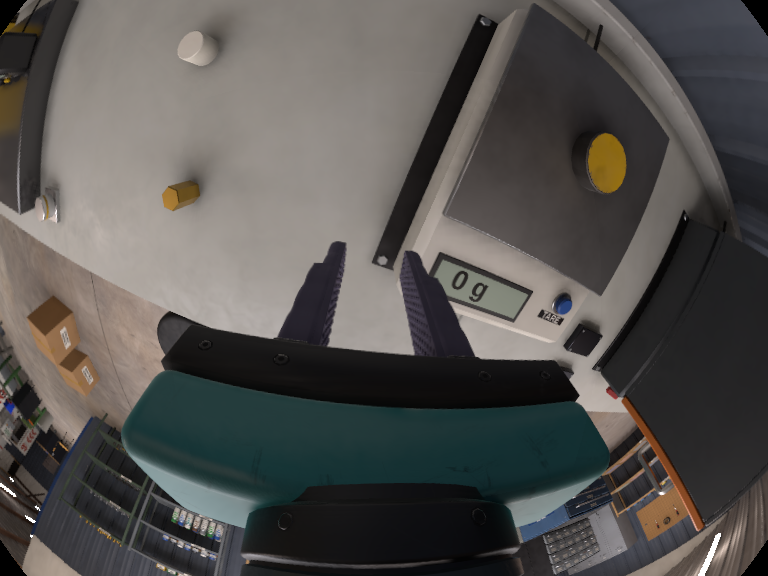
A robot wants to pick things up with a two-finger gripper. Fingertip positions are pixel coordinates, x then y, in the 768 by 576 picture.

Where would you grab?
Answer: [[190, 71], [217, 31]]

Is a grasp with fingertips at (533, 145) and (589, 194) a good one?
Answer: No

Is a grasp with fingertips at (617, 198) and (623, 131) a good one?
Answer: No

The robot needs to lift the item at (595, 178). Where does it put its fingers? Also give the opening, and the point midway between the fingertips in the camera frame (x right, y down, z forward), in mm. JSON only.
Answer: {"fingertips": [[592, 201], [594, 120]], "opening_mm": 85, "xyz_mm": [212, -128, 201]}

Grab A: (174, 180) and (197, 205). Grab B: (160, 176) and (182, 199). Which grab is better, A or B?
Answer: A

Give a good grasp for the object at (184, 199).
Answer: [[181, 174], [189, 212]]

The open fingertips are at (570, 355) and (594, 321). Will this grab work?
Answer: Yes

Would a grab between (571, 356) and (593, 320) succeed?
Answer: Yes

